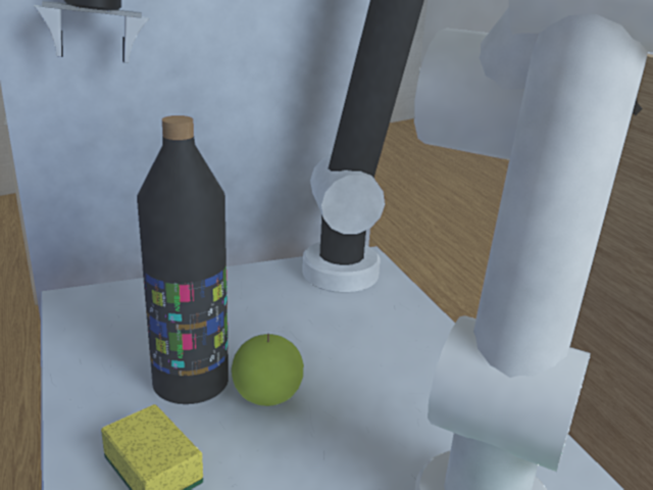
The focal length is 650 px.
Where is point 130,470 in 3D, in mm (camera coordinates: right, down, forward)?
(-179, 205, 588)

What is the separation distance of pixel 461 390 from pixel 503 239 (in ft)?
0.396

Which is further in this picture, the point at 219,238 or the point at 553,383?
the point at 219,238

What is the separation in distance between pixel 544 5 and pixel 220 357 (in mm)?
488

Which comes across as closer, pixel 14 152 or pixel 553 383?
pixel 553 383

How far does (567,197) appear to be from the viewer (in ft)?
1.431

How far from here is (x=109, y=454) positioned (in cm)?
62.4

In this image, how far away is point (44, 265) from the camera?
0.960m

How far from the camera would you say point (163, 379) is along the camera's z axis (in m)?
0.709

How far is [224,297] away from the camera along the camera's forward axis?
69.9 cm

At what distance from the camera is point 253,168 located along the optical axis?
1.018m

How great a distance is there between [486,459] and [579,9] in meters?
0.340

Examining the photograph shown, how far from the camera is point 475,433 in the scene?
503 millimetres

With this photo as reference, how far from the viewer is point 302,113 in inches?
39.72

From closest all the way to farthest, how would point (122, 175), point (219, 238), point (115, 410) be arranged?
point (219, 238), point (115, 410), point (122, 175)

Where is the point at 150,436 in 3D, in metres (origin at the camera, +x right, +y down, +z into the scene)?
(-0.169, 0.183, 0.618)

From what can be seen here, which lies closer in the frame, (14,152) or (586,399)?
(14,152)

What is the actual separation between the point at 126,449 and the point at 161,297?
15.0cm

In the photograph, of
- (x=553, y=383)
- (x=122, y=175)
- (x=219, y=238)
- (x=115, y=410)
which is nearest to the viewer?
(x=553, y=383)

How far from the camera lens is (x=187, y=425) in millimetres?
689

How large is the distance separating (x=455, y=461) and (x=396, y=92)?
1.660ft

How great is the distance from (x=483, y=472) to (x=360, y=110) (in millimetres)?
507

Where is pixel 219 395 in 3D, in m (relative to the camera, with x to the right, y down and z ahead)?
(-0.121, 0.171, 0.735)
